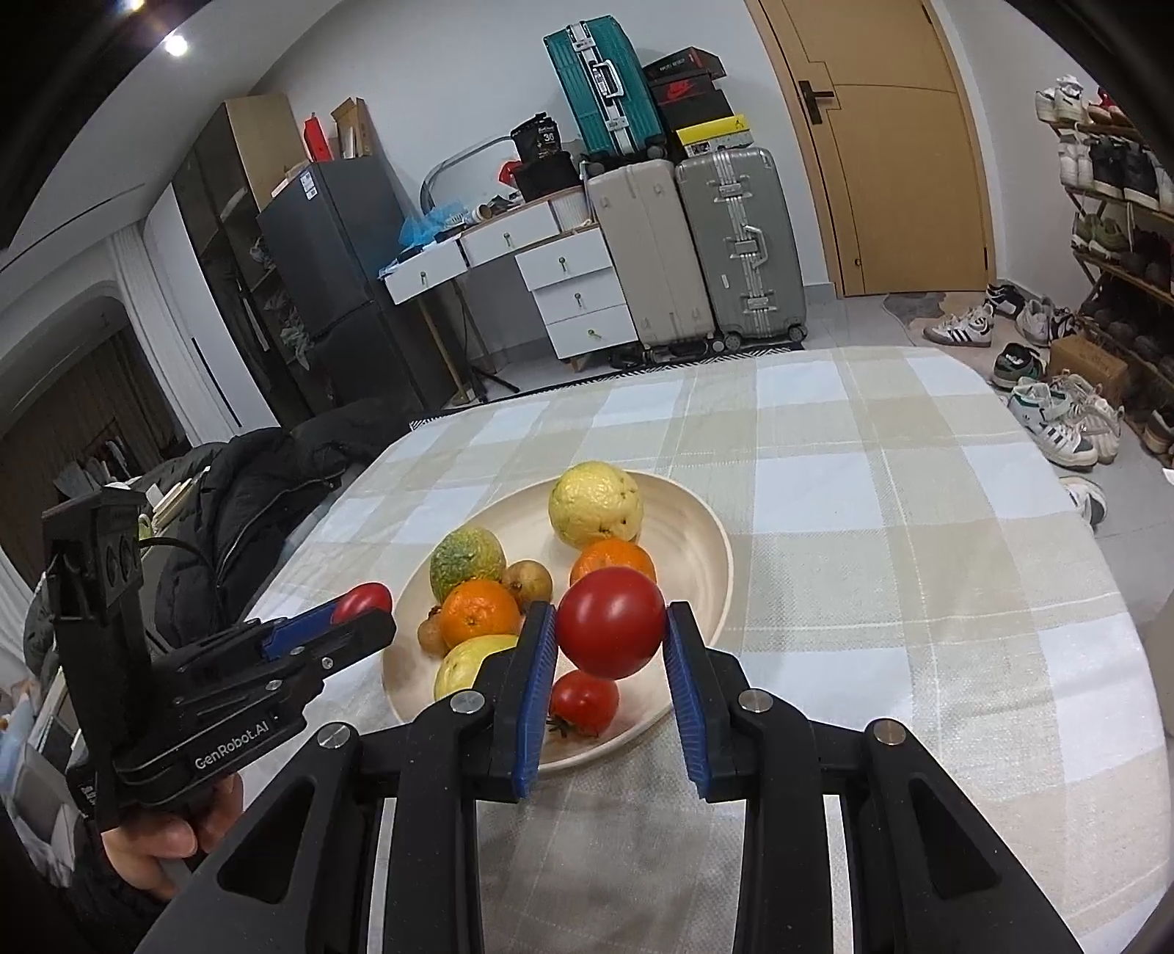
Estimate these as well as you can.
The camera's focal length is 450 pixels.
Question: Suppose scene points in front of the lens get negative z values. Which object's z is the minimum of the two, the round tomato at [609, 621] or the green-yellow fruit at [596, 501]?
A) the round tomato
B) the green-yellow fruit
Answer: B

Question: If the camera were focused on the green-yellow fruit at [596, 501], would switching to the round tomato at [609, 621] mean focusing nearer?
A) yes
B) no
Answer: A

